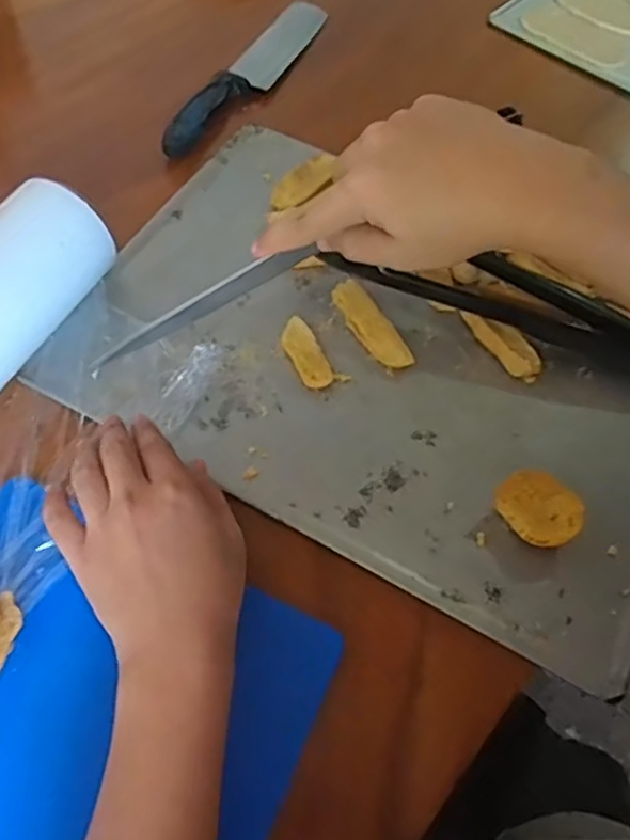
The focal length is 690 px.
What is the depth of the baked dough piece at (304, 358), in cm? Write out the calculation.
Edges: (287, 321), (324, 389)
True size across the view ≈ 5.8 cm
Size in the image = √((324 - 287)² + (389 - 321)²) = 77 px
Distance from the camera = focal length · true size / size in the image = 690 · 5.8 / 77 = 52.0 cm
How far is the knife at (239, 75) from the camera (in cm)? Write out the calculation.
Edges: (165, 157), (322, 8)
True size across the view ≈ 21.4 cm
Size in the image = √((322 - 165)² + (157 - 8)²) = 216 px
Distance from the camera = focal length · true size / size in the image = 690 · 21.4 / 216 = 68.4 cm
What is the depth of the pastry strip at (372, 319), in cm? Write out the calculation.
Edges: (338, 283), (404, 369)
True size across the view ≈ 8.3 cm
Size in the image = √((404 - 338)² + (369 - 283)²) = 108 px
Distance from the camera = focal length · true size / size in the image = 690 · 8.3 / 108 = 53.0 cm
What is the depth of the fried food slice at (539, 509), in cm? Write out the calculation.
Edges: (506, 478), (573, 539)
True size across the view ≈ 5.9 cm
Size in the image = √((573 - 506)² + (539 - 478)²) = 91 px
Distance from the camera = focal length · true size / size in the image = 690 · 5.9 / 91 = 44.7 cm
